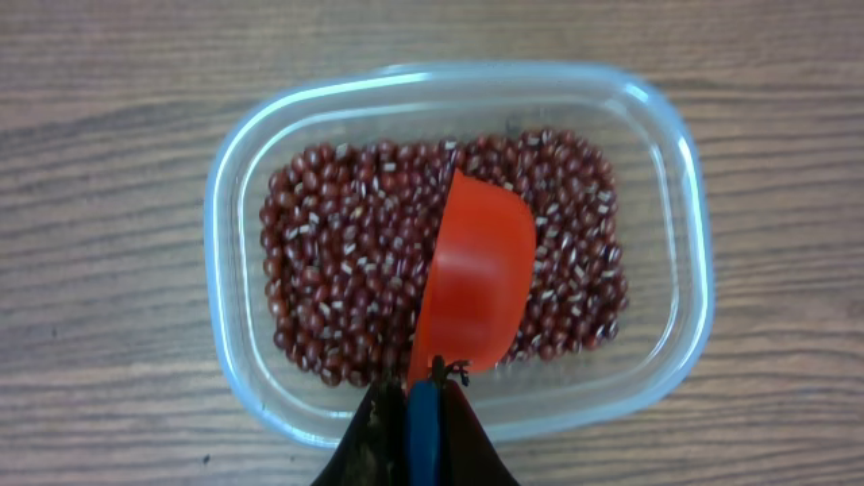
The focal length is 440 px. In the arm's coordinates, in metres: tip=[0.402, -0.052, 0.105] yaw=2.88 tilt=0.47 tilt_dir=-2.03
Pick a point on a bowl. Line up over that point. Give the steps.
Bowl: at (419, 101)
Where the gripper would land: (409, 337)
Gap right in the image ≈ 0.001 m
Gap up in the image ≈ 0.081 m
Image right, in the arm's axes = (cos(yaw), sin(yaw)) = (cos(2.88), sin(2.88)) = (-0.966, 0.259)
Image up, in the arm's axes = (-sin(yaw), cos(yaw)) = (-0.259, -0.966)
Move = gap right × image right + gap up × image up = 0.001 × (-0.966, 0.259) + 0.081 × (-0.259, -0.966) = (-0.022, -0.078) m
New position = tip + move = (0.402, -0.052) + (-0.022, -0.078) = (0.380, -0.130) m
Length of the move = √((-0.022)² + (-0.078)²) = 0.081 m
Lined up before moving (within 0.02 m)? 0.081 ≥ 0.02, so no
